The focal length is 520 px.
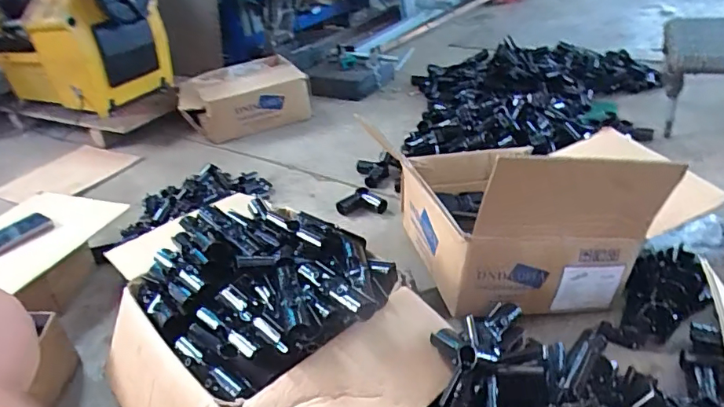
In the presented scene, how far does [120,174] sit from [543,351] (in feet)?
4.185

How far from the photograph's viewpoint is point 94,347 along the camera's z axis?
33.83 inches

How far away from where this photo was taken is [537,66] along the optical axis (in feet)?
5.207

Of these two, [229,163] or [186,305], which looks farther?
[229,163]

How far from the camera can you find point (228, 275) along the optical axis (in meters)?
0.711

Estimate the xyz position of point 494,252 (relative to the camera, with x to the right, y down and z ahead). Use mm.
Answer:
(186, 69, 727)

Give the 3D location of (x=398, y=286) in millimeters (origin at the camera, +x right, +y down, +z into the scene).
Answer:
(50, 113, 708)

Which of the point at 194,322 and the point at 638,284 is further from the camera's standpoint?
the point at 638,284

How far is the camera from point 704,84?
1.220 m

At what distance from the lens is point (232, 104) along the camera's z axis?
1.517 meters

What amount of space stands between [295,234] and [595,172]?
418mm

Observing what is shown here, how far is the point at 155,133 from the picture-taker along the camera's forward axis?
1657 mm

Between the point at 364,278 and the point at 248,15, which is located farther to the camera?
the point at 248,15

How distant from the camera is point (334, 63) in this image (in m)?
1.873

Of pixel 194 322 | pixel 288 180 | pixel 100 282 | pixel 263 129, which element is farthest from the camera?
pixel 263 129

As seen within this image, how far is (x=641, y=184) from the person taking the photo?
69.0 cm

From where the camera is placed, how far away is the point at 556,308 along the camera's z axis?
2.579 ft

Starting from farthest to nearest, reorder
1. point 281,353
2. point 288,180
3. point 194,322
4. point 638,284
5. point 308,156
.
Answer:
point 308,156 > point 288,180 > point 638,284 > point 194,322 > point 281,353

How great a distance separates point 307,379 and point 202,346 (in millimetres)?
145

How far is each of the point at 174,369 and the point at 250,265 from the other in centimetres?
15.9

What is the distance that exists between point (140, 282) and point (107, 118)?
1.053m

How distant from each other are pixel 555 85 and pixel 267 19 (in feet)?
3.567

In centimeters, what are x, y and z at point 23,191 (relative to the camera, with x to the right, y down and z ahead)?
(-94.1, -3.4, 143.9)
